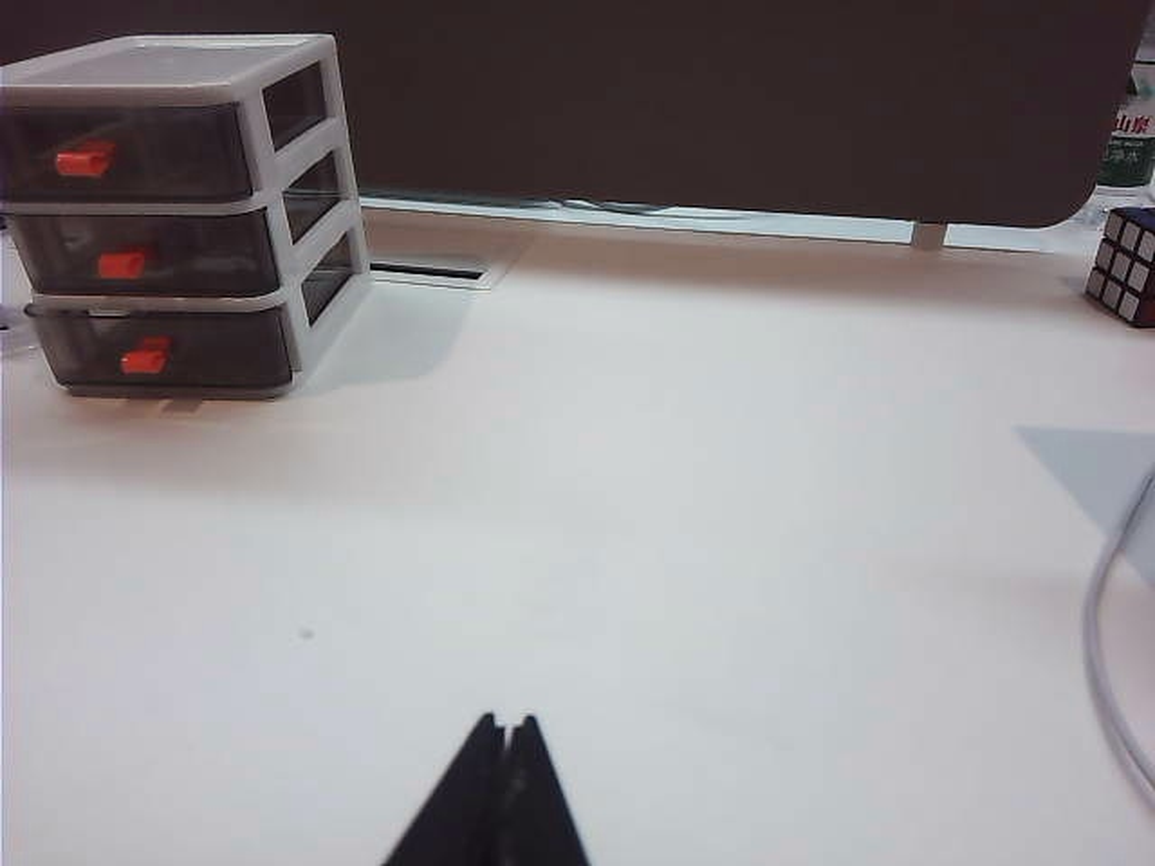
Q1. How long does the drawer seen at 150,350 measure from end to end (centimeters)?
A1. Taking its longest dimension, the drawer seen at 150,350 measures about 12.7 cm.

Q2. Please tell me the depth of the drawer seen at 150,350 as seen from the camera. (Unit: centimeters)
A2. From where the picture was taken, the drawer seen at 150,350 is about 42.6 cm away.

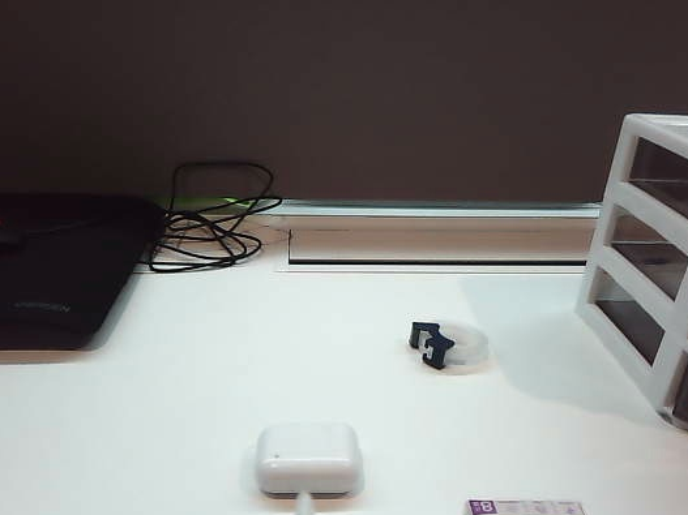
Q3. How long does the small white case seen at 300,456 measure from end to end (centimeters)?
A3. Taking its longest dimension, the small white case seen at 300,456 measures about 5.5 cm.

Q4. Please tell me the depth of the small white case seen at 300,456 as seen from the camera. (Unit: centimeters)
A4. From where the picture was taken, the small white case seen at 300,456 is about 30.8 cm away.

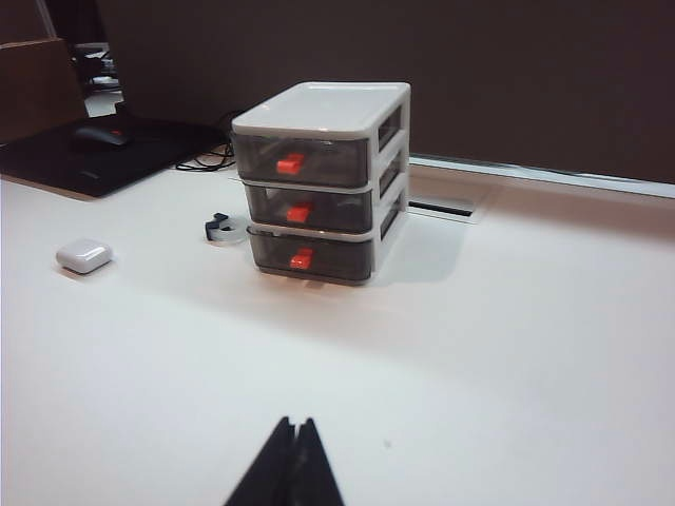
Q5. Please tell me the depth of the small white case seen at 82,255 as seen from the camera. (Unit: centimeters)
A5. From where the picture was taken, the small white case seen at 82,255 is about 52.5 cm away.

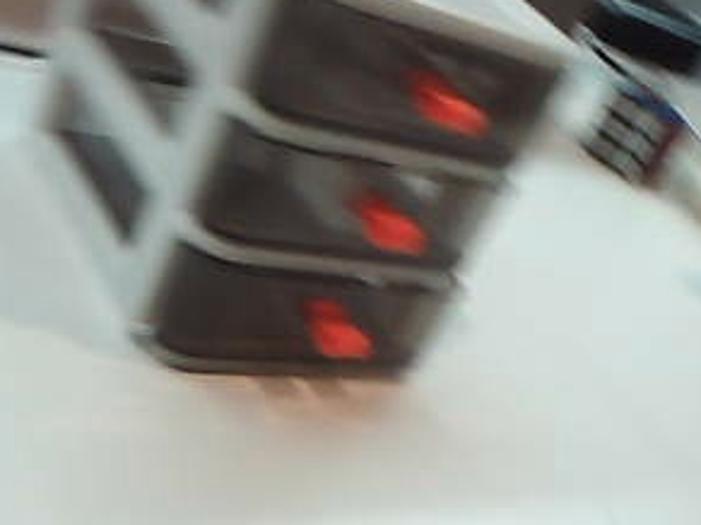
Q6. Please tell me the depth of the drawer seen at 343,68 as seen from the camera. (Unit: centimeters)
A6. From where the picture was taken, the drawer seen at 343,68 is about 36.7 cm away.

